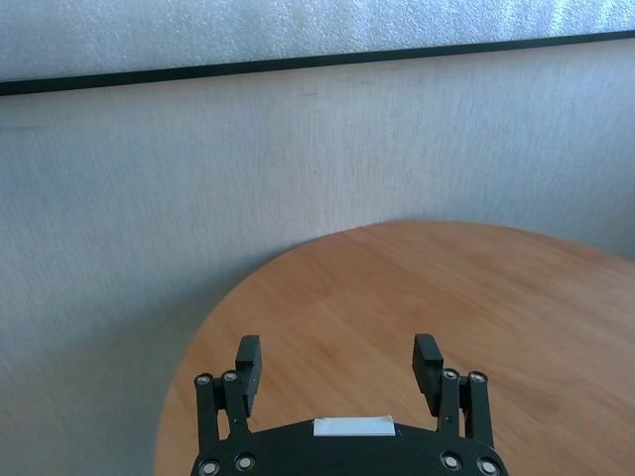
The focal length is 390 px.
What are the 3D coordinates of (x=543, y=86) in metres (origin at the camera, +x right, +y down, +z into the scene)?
(0.364, -0.245, 0.609)

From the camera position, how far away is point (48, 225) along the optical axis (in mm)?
435

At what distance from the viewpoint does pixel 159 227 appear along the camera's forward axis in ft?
1.596

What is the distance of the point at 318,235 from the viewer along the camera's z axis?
586 millimetres

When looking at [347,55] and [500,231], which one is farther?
[500,231]

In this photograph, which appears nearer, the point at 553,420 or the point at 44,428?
the point at 553,420

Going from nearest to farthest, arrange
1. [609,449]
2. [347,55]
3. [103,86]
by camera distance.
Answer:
[609,449] < [103,86] < [347,55]

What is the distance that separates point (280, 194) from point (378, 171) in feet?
0.497

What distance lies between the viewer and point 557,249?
0.530 metres

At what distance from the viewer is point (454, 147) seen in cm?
60.1

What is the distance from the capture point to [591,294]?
0.449m

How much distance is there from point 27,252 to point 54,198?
74 millimetres

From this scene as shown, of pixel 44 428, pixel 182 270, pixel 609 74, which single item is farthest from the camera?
pixel 609 74

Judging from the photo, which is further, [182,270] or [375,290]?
[182,270]

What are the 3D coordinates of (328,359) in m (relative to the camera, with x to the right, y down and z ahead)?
(0.016, 0.116, 0.384)

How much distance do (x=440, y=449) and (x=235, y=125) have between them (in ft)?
1.401

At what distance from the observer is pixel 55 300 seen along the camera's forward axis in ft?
1.575

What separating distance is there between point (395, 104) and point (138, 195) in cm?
35.1

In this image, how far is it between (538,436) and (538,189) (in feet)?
1.792

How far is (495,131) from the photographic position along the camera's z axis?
61.7 centimetres

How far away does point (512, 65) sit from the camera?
1.861 ft

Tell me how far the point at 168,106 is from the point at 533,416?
0.462 m

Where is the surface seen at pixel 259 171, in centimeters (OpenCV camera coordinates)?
(-6.9, -9.1, 50.0)
